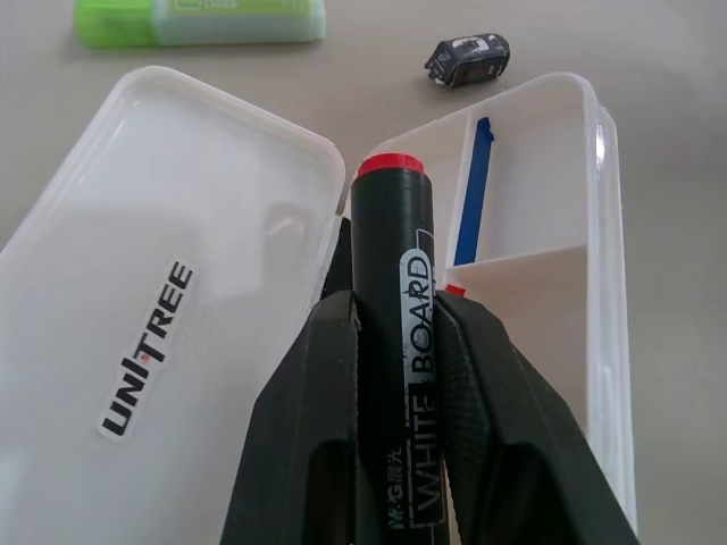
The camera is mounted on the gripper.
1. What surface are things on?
A plain greyish tabletop
2. Camera-to-red marker at [389, 261] range, in centimetres?
9.1 centimetres
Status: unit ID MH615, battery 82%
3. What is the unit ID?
The unit ID is MH615.
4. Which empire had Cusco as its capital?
Cusco was the capital of the Inca Empire.
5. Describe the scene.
A dark gripper holds a black whiteboard marker with a red end above an open, pale plastic container. The container has compartments, with a blue strip in one of them, and a panel on the left has a UNITREE label. A green and pale object and a small dark item lie on the surface behind.
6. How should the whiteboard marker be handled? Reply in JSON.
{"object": "whiteboard marker", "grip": "hold it firmly around the barrel", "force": "moderate", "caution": "avoid pulling the cap off by accident"}
